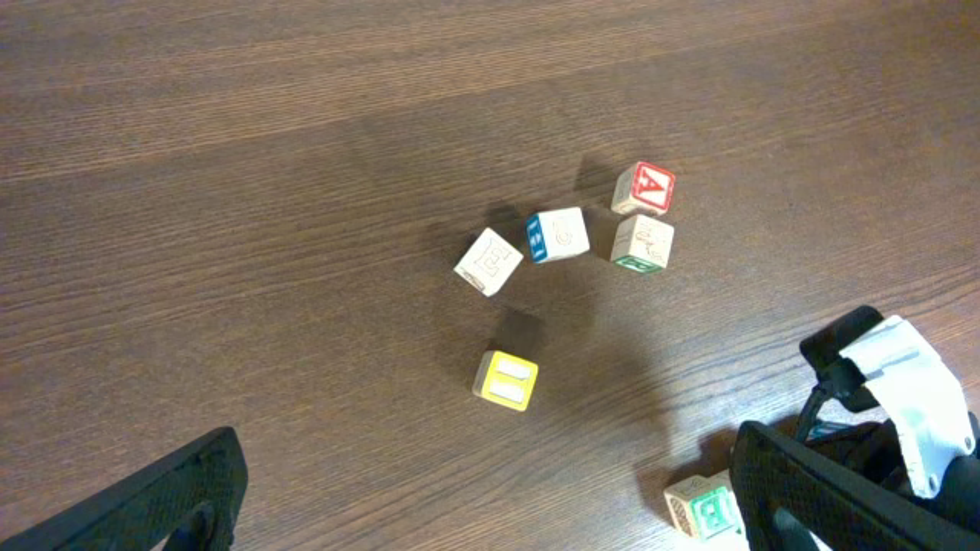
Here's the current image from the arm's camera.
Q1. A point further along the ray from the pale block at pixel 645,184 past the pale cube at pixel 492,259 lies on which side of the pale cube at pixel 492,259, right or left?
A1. Left

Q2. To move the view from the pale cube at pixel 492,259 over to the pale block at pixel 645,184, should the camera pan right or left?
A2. Right

